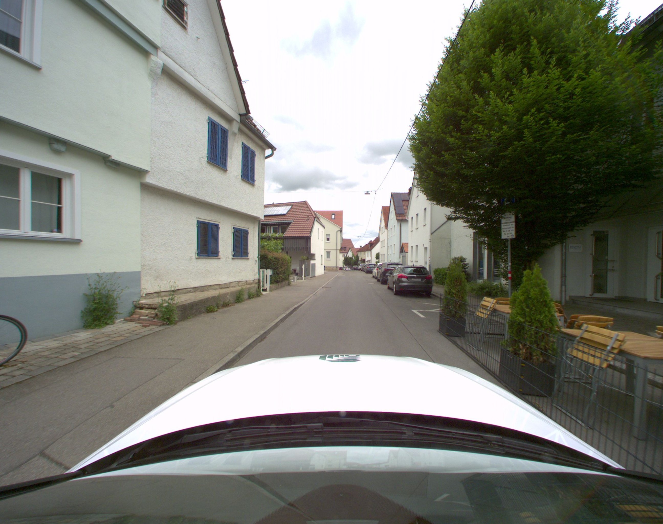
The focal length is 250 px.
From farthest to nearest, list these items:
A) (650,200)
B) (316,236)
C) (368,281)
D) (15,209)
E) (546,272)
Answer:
1. (316,236)
2. (368,281)
3. (546,272)
4. (650,200)
5. (15,209)

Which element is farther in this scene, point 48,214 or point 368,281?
point 368,281

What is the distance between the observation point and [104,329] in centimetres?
474

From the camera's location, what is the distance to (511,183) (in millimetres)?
6125

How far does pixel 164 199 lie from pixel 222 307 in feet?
10.6

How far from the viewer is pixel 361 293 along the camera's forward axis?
12.2m

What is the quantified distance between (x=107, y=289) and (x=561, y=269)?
476 inches

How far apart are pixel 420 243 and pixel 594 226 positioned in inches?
420

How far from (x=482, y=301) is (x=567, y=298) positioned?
5622 mm

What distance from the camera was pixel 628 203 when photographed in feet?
20.9

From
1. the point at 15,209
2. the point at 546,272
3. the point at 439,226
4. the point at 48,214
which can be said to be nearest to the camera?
the point at 15,209

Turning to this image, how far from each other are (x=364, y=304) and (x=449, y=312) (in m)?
4.07

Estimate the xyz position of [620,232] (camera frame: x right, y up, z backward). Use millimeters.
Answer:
(8919, 867, -7777)

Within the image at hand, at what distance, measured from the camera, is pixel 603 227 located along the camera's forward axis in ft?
25.9

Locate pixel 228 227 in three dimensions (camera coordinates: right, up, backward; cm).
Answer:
(-374, 112, -861)

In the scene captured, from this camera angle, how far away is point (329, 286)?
15720 millimetres

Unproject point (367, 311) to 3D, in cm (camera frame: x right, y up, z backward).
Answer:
(99, -157, -772)

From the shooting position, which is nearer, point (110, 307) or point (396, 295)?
point (110, 307)

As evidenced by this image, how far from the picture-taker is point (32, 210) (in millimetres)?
4100

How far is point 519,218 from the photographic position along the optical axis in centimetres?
789

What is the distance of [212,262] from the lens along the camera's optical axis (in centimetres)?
791

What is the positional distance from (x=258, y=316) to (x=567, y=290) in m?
9.47
